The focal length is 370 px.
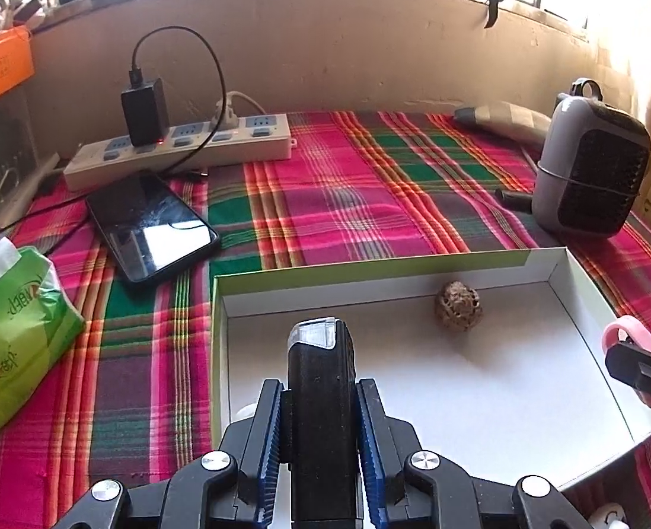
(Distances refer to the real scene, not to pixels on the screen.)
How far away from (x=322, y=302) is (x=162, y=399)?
10.8 centimetres

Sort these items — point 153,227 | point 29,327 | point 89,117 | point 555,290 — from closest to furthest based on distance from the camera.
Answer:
1. point 29,327
2. point 555,290
3. point 153,227
4. point 89,117

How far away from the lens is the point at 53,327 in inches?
6.60

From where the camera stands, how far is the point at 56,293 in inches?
6.88

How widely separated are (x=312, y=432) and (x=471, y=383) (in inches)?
5.01

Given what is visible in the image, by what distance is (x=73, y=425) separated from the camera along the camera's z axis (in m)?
0.15

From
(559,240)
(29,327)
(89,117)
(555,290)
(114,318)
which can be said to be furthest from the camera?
(89,117)

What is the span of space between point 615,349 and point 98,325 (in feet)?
0.98

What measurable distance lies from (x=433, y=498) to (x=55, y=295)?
0.712 feet

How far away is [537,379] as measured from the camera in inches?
7.35

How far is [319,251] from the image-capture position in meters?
0.26

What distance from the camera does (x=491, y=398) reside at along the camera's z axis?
0.18m

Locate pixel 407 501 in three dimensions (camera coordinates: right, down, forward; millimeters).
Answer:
(18, 50, 64)

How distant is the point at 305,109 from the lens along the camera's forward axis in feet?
1.65

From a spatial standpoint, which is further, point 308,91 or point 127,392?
point 308,91

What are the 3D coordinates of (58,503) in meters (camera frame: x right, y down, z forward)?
(-0.138, 0.118, 0.119)

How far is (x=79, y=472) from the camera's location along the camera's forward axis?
134 mm

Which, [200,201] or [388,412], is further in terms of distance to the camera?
[200,201]

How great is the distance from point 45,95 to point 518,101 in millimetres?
757

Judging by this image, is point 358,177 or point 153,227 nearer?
point 153,227

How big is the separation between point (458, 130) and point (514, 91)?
0.640ft

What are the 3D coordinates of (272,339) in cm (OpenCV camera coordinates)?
(-3.0, 4.2, 20.3)

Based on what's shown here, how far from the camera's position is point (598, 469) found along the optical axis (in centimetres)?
11.4
